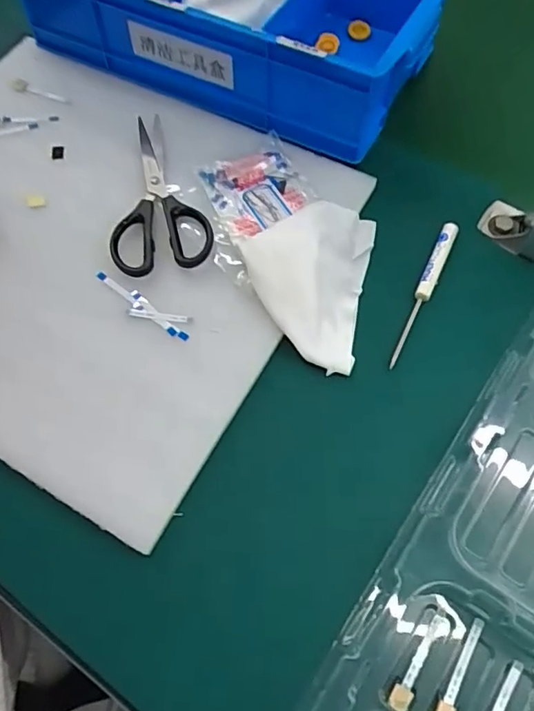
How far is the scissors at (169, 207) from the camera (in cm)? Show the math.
Edge pixels: (138, 129), (213, 245)
True size across the line of sight ≈ 11.5 cm
Apparent size = sqrt((213 - 138)^2 + (245 - 129)^2) = 138 px
Focal length ≈ 550 px
Distance from the camera = focal length * true size / apparent size = 550 * 11.5 / 138 = 45.8 cm
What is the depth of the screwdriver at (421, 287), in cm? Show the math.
Edge pixels: (453, 223), (390, 369)
True size across the line of sight ≈ 11.8 cm
Apparent size = sqrt((453 - 390)^2 + (369 - 223)^2) = 159 px
Distance from the camera = focal length * true size / apparent size = 550 * 11.8 / 159 = 40.8 cm
